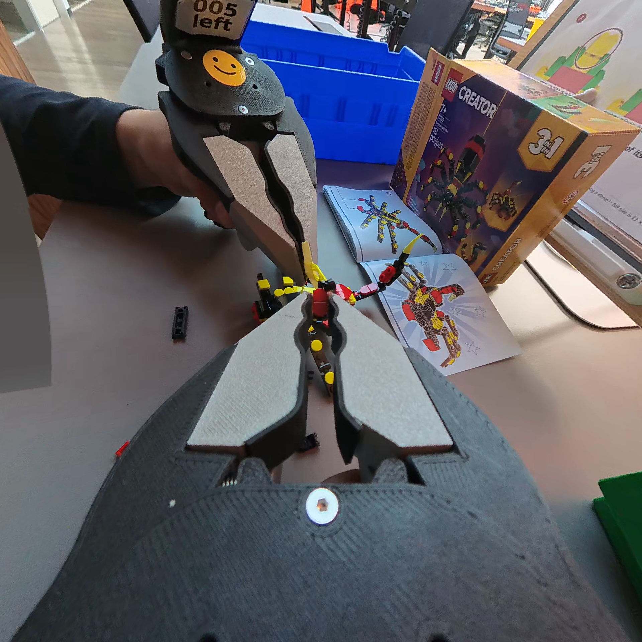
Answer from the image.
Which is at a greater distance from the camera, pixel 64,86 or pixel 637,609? pixel 64,86
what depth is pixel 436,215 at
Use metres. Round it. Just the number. 0.30
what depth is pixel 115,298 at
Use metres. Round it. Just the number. 0.21
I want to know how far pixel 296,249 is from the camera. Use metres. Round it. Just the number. 0.17
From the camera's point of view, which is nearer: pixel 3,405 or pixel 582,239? pixel 3,405
